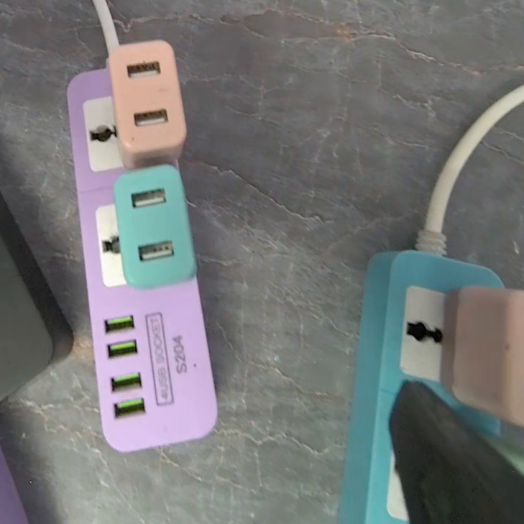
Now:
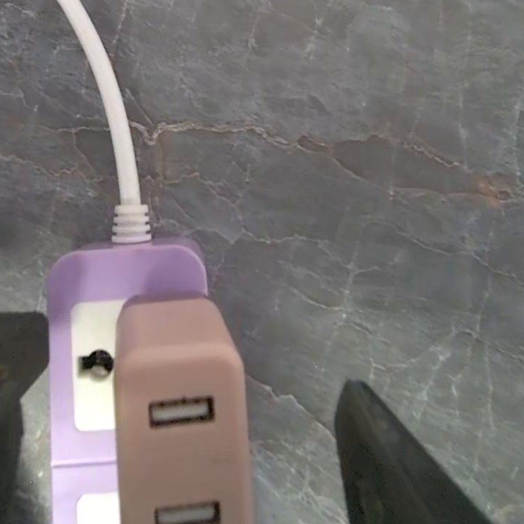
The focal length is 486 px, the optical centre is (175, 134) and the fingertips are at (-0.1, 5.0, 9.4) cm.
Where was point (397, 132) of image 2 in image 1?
[282, 6]
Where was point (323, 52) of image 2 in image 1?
out of view
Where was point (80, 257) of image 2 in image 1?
[84, 76]
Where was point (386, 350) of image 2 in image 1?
[289, 135]
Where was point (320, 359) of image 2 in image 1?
[247, 146]
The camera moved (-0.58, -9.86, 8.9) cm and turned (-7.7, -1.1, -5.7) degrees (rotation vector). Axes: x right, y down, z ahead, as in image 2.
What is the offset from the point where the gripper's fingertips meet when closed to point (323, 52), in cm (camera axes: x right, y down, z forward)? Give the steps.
Match in image 1: out of view, so can't triangulate
Estimated depth: about 18.5 cm
Right of the camera: about 5.6 cm
Down from the camera: about -2.9 cm
From the fingertips = (right, down, depth) - fingertips = (5.6, -2.9, 18.5) - (-0.1, 5.0, 9.4) = (5.7, -7.9, 9.1) cm
If I closed now, would that point be between the fingertips? no
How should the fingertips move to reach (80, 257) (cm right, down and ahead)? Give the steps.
Match in image 1: (84, 76)
Lens distortion: small
Corrected for the turn = (84, 76) rotated by (7.7, 1.1, 5.7) degrees = (101, 0)
Disparity in y = 0 - 257 = -257 px
Pixels from centre = 0 - 134 = -134 px
Depth = (focal length * move down - pixels from centre * move ahead) / disparity = (486 * (-9.86) - (-134) * 8.9) / (-257) = (-4791.96 - (-1192.6)) / (-257) = -3599.36 / (-257) = 14.0 cm
Right of the camera: about -2.7 cm
Down from the camera: about 3.3 cm
From the fingertips = (right, down, depth) - fingertips = (-2.7, 3.3, 14.0) - (-0.1, 5.0, 9.4) = (-2.6, -1.7, 4.6) cm
If I closed now, would that point be between the fingertips? no
